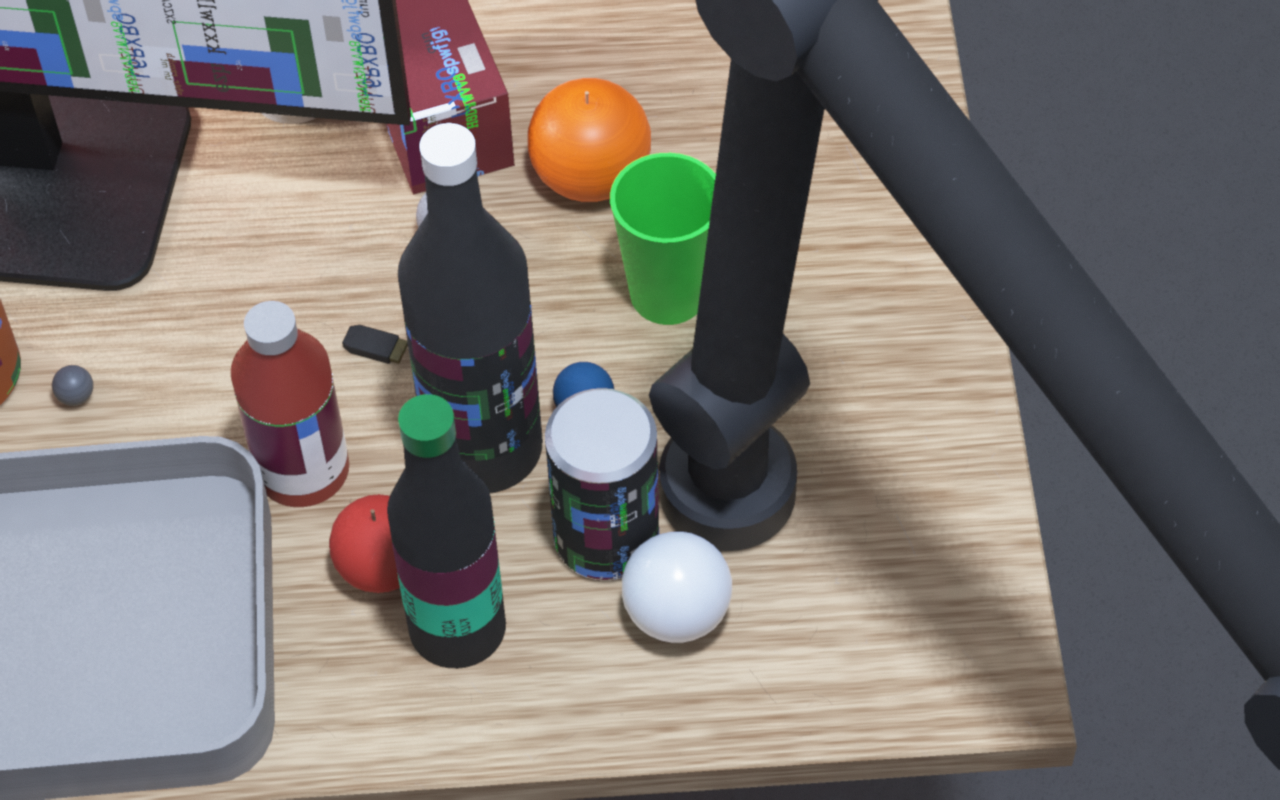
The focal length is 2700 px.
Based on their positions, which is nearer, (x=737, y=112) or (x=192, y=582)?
(x=737, y=112)

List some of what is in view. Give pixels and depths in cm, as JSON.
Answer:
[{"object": "bottle", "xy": [289, 408], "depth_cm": 161.2}, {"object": "ball", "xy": [72, 385], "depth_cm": 173.0}]

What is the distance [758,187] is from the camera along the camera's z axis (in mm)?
1380

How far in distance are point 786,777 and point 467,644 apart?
206mm

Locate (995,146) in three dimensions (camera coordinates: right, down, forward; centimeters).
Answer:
(40.3, -28.7, 306.3)

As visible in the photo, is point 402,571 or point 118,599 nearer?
point 402,571

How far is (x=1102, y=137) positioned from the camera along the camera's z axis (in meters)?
3.07

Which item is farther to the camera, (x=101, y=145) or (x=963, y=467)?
(x=101, y=145)

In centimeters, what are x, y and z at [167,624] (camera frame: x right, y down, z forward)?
(-28.9, 13.8, 165.5)

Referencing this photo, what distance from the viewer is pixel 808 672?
1.63 meters

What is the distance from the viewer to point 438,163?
1471mm

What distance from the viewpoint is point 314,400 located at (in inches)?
63.77

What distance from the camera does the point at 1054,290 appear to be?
125.0 cm

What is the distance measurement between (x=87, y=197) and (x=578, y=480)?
0.47 metres

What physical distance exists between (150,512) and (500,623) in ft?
0.80

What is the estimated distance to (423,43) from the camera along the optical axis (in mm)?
1815

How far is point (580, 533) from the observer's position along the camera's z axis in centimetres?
162.5

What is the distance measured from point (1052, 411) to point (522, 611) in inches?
51.62
